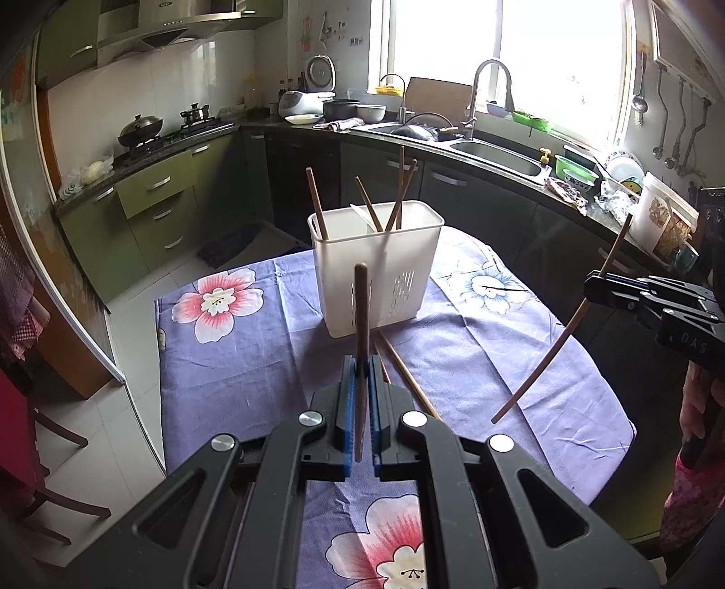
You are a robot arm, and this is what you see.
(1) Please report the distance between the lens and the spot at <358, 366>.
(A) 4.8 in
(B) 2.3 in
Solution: A
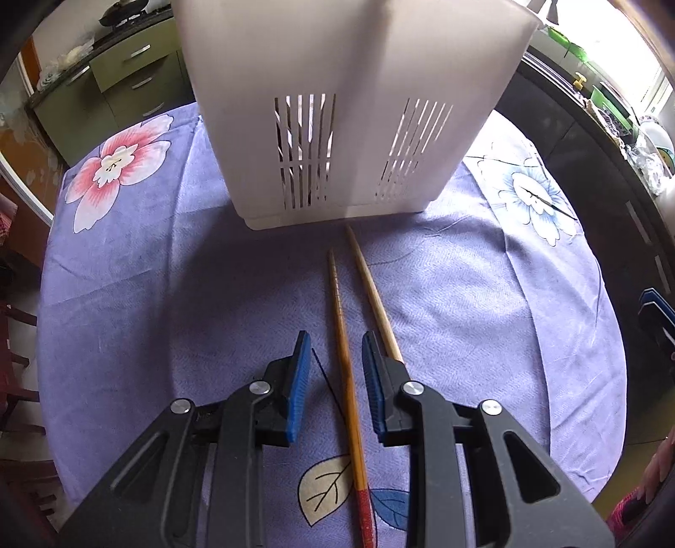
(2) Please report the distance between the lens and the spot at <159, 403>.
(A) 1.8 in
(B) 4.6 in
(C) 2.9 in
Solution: B
